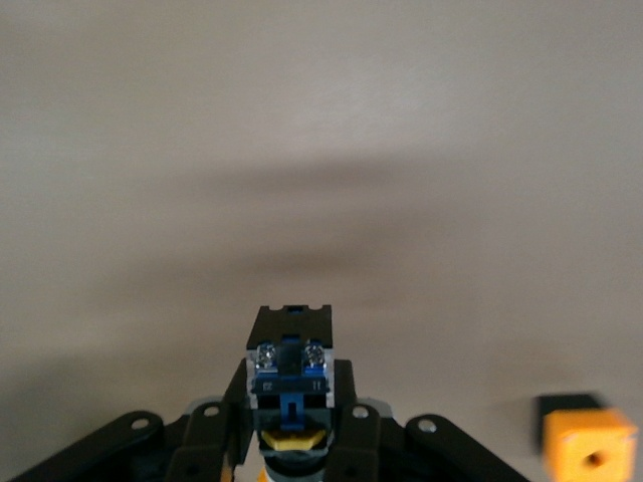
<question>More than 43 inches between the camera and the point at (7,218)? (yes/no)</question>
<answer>No</answer>
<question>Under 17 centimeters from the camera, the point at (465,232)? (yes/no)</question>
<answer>No</answer>
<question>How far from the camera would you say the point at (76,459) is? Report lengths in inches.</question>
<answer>Around 3.8 inches</answer>
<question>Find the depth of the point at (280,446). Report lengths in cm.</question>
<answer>Around 12.6 centimeters</answer>
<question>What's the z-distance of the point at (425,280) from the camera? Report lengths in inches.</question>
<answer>Around 17.5 inches</answer>
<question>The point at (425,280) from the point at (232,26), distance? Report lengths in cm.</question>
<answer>Around 33.6 centimeters</answer>
